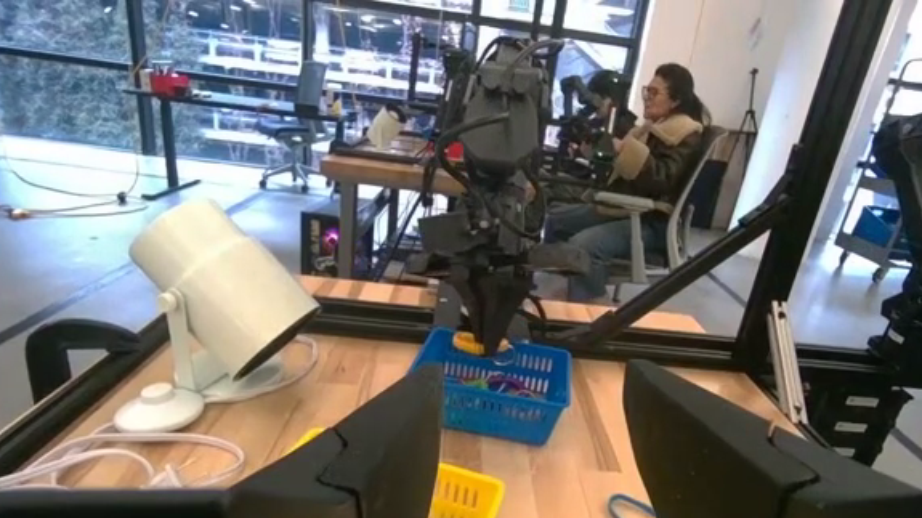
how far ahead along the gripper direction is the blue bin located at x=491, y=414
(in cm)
Close to 32.4 cm.

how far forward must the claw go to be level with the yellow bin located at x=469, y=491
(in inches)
That'd be 7.9 in.

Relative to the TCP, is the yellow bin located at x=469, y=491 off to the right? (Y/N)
N

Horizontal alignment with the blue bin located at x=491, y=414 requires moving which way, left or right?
Going by the photo, left.

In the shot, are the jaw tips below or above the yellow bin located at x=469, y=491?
The jaw tips appear above the yellow bin located at x=469, y=491 in the shot.

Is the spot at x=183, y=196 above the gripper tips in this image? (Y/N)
Y.

